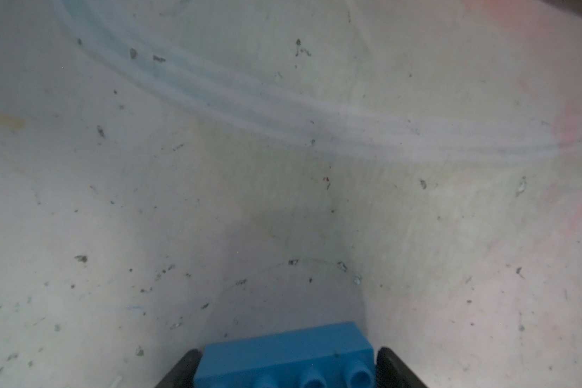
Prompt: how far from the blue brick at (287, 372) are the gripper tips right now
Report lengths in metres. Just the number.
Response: 0.014

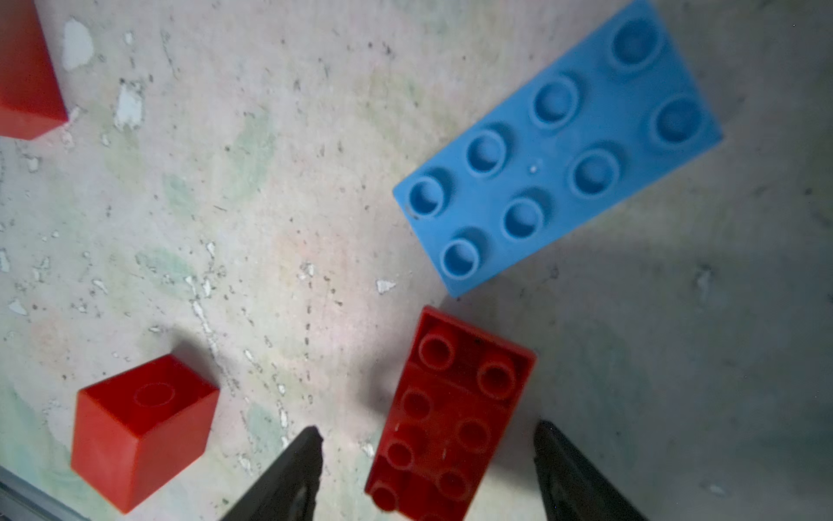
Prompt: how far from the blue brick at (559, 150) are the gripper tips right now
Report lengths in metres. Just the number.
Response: 0.086

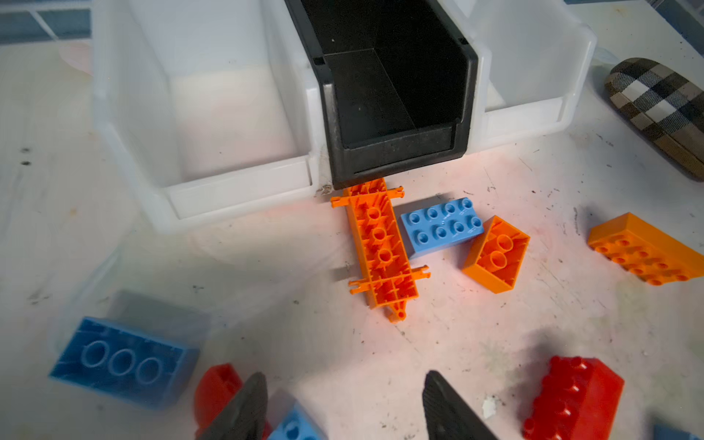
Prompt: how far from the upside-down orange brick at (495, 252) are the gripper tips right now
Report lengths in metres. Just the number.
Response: 0.157

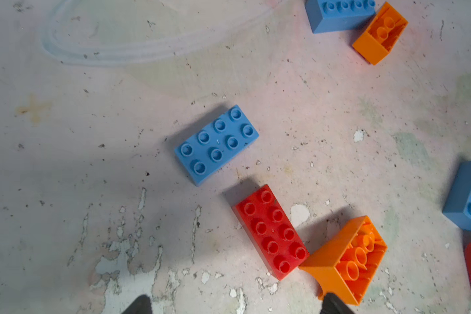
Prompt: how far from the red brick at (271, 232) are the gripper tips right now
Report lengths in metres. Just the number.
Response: 0.083

